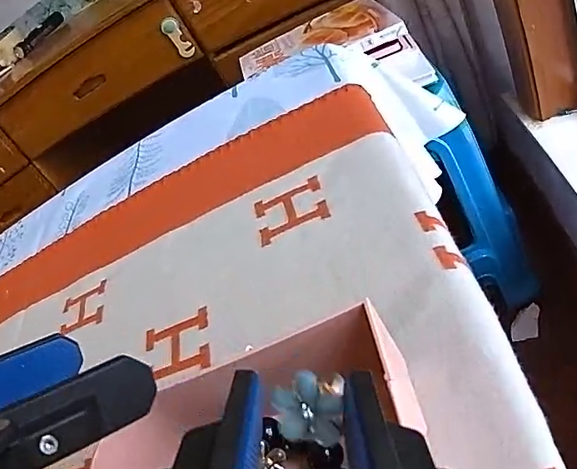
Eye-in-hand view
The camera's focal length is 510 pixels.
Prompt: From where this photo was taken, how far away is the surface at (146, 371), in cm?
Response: 13.8 cm.

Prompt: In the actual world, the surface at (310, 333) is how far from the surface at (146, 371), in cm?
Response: 7.0 cm.

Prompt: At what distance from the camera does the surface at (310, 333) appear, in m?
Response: 0.187 m.

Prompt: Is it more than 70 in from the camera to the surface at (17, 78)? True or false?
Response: False.

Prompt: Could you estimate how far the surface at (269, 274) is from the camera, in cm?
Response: 28.8 cm.

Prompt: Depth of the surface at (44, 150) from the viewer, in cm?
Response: 106.9 cm.

